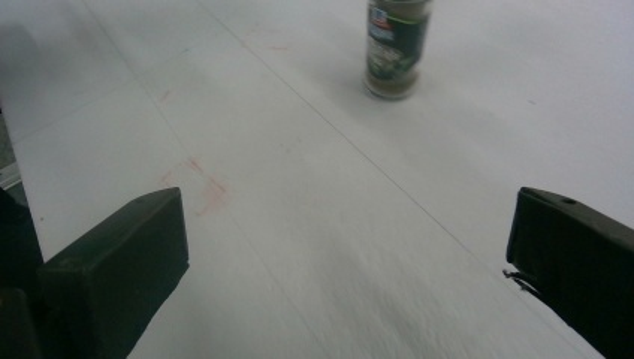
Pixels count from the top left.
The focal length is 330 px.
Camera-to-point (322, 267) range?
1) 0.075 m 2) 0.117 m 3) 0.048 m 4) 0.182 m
4

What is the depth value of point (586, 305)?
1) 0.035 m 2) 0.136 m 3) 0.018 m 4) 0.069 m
4

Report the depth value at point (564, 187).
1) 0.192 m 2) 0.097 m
1

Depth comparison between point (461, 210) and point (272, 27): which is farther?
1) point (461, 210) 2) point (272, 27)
2

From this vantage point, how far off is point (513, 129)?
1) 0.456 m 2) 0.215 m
2

